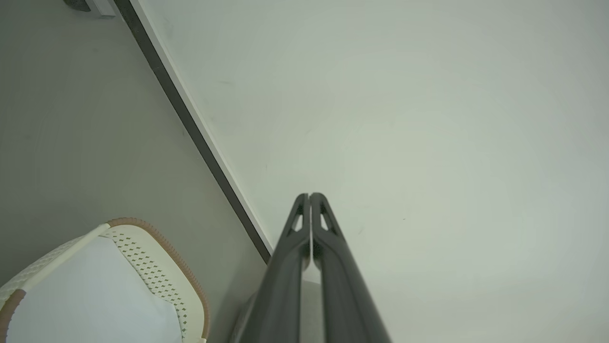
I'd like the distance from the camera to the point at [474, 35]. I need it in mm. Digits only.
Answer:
531
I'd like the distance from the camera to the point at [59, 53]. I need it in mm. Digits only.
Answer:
429
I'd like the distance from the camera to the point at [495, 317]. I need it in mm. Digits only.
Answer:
1030
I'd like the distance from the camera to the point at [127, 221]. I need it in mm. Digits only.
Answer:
350
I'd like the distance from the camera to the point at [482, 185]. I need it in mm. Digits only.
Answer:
721
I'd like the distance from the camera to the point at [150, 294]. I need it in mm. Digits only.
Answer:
453
